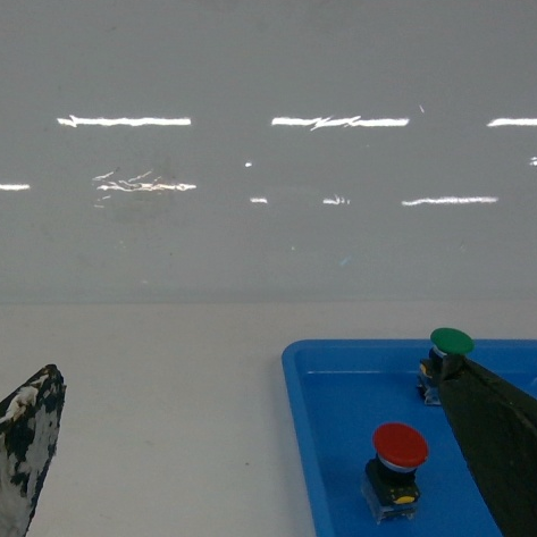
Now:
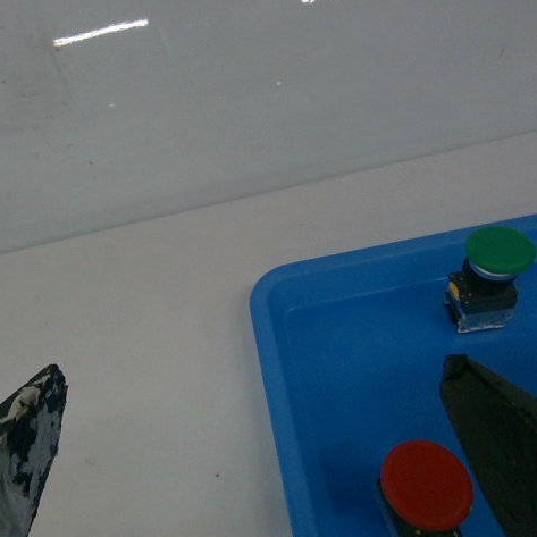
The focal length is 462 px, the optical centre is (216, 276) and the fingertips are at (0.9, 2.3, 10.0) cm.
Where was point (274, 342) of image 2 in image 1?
[300, 381]
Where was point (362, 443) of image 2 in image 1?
[355, 458]
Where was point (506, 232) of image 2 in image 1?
[456, 331]
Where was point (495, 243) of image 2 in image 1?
[450, 335]
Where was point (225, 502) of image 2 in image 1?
[252, 480]
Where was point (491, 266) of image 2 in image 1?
[447, 348]
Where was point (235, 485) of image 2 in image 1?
[261, 471]
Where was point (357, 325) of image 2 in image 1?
[355, 390]
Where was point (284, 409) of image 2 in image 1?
[306, 419]
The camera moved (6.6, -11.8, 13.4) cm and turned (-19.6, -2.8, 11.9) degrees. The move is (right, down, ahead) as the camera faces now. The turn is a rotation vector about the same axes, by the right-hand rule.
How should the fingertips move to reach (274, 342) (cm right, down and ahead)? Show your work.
Same point in image 1: (300, 381)
Lens distortion: small
Without the rotation = (300, 381) rotated by (19.6, 2.8, -11.9) degrees = (326, 200)
Disparity in y = 200 - 342 = -142 px
Pixels from centre = 200 - 276 = -76 px
Depth = (focal length × move down - pixels from centre × move ahead) / disparity = (462 × (-11.8) - (-76) × 13.4) / (-142) = (-5451.6 - (-1018.4)) / (-142) = -4433.2 / (-142) = 31.2 cm
Right of the camera = (x - centre x) × depth / focal length = (274 - 216) × 31.2 / 462 = 3.9 cm
Down from the camera = (y - centre y) × depth / focal length = (342 - 276) × 31.2 / 462 = 4.5 cm
From the fingertips = (right, down, depth) - fingertips = (3.9, 4.5, 31.2) - (0.9, 2.3, 10.0) = (3.0, 2.2, 21.2) cm
Between the fingers? no
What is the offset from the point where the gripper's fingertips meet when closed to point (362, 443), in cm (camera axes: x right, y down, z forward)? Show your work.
Same point in image 1: (355, 458)
Lens distortion: small
Without the rotation = (355, 458) rotated by (19.6, 2.8, -11.9) degrees = (388, 261)
Disparity in y = 261 - 443 = -182 px
Pixels from centre = 261 - 276 = -15 px
Depth = (focal length × move down - pixels from centre × move ahead) / disparity = (462 × (-11.8) - (-15) × 13.4) / (-182) = (-5451.6 - (-201)) / (-182) = -5250.6 / (-182) = 28.8 cm
Right of the camera = (x - centre x) × depth / focal length = (362 - 216) × 28.8 / 462 = 9.1 cm
Down from the camera = (y - centre y) × depth / focal length = (443 - 276) × 28.8 / 462 = 10.4 cm
From the fingertips = (right, down, depth) - fingertips = (9.1, 10.4, 28.8) - (0.9, 2.3, 10.0) = (8.2, 8.1, 18.8) cm
Between the fingers? no
